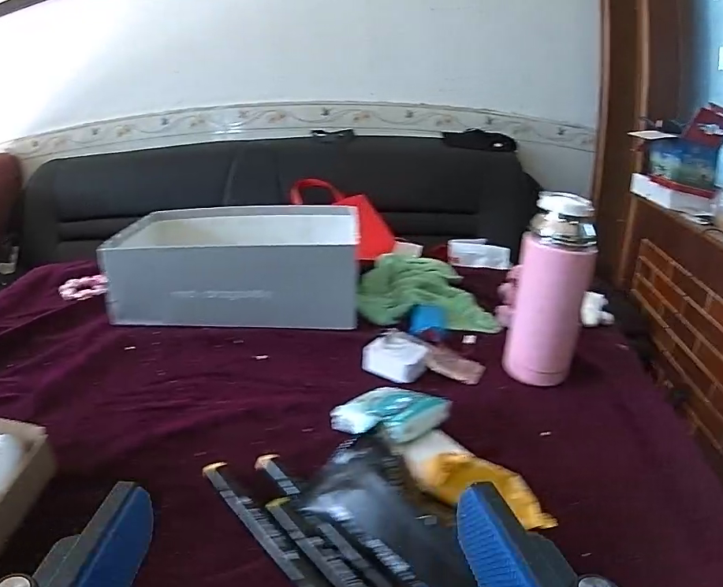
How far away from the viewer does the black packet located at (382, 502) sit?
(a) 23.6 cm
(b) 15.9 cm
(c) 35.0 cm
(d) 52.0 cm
(a) 23.6 cm

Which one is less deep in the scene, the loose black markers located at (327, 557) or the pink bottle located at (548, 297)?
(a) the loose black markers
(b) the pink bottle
(a) the loose black markers

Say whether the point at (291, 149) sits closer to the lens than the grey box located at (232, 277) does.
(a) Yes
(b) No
(b) No

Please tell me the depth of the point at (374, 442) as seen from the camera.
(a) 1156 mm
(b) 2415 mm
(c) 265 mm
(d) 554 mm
(c) 265 mm

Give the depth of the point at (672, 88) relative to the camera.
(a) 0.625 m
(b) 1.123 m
(b) 1.123 m

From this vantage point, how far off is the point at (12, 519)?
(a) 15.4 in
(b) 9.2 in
(b) 9.2 in

